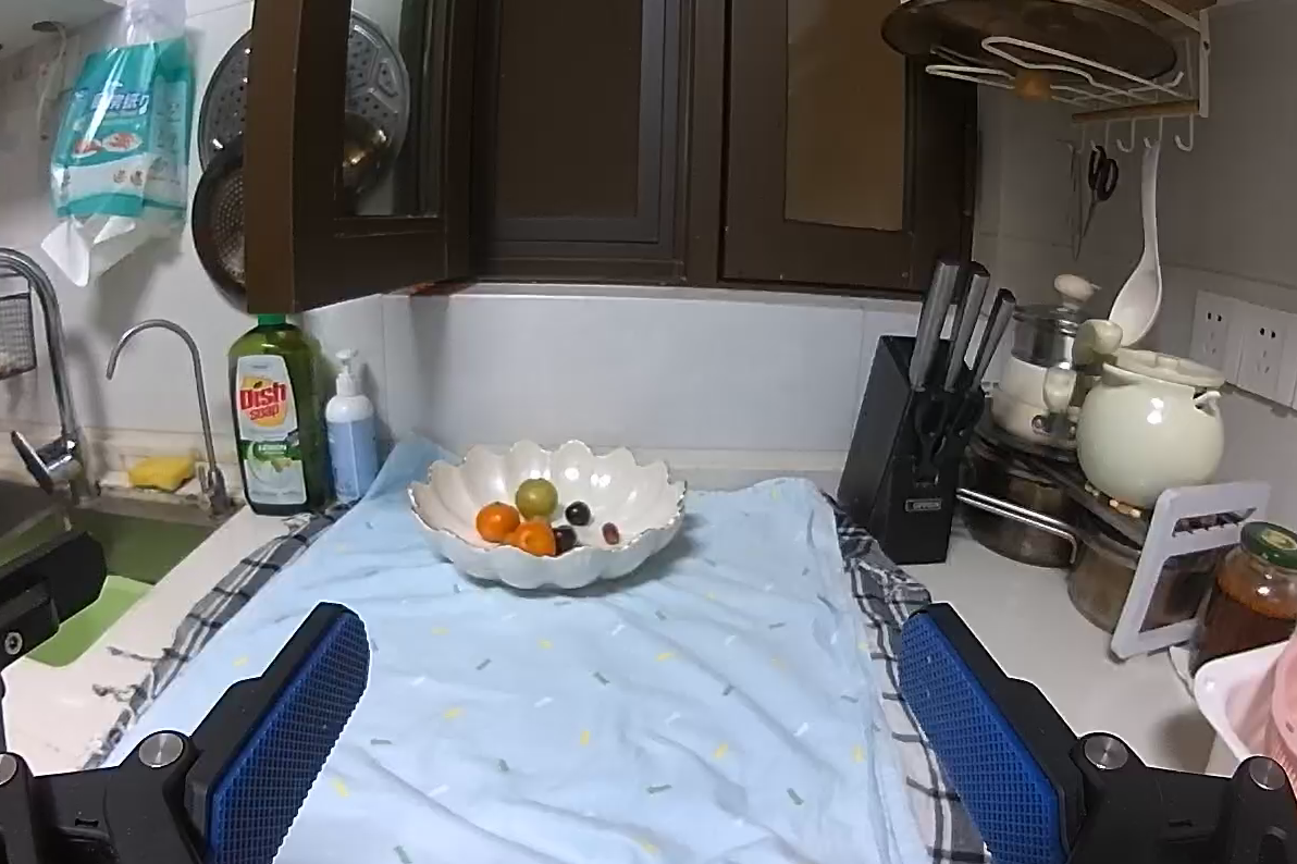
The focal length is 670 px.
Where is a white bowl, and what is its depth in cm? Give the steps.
Location: (632, 493)
Endpoints: (418, 518), (683, 513)
Size in the image = √((683 - 418)² + (518 - 513)²) = 265 px
True size ≈ 27.1 cm
Distance from the camera = focal length · true size / size in the image = 670 · 27.1 / 265 = 68.5 cm
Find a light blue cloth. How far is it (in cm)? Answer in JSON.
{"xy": [644, 782], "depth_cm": 37.8}
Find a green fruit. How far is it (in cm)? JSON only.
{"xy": [535, 497], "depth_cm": 71.6}
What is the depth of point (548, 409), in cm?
81.3
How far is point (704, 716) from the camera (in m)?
0.441
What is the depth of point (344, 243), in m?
0.545
